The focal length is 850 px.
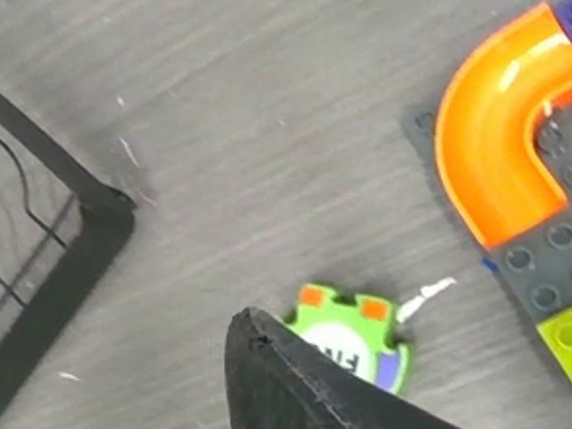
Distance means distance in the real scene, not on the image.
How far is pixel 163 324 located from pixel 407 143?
13.4cm

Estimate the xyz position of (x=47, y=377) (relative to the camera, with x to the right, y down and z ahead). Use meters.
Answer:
(-0.117, 0.081, 0.405)

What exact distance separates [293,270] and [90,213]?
94mm

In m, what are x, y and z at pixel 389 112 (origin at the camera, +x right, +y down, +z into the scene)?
(0.040, -0.042, 0.370)

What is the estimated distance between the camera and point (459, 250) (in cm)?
35.9

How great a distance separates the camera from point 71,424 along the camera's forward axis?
40.0cm

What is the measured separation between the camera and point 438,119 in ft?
1.094

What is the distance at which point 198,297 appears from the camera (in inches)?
15.22

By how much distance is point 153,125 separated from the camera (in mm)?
398

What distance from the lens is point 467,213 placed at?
33.2 centimetres

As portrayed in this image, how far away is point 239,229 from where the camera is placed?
0.384 metres

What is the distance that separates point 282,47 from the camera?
38.3 cm

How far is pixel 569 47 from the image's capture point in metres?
0.330

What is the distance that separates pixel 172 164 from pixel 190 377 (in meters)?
0.098

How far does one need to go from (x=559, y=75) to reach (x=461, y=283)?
86 mm

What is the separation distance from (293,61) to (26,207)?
5.52 inches

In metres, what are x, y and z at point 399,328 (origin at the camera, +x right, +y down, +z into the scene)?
(0.043, 0.046, 0.362)

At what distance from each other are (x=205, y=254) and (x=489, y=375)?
0.126 m
